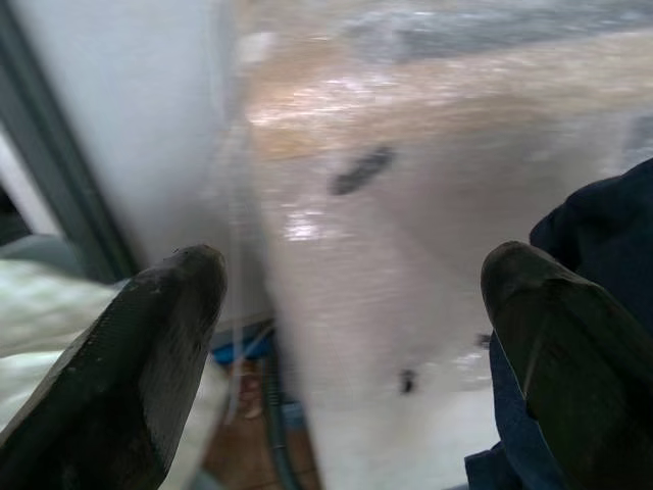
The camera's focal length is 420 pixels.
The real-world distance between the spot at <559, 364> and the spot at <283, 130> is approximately 25cm.
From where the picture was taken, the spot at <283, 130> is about 29cm away.
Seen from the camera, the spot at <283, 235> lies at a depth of 33cm.
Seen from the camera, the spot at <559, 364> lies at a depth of 7cm.
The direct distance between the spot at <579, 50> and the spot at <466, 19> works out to 8cm.
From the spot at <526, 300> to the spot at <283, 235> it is 26cm.
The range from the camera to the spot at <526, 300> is 8cm.
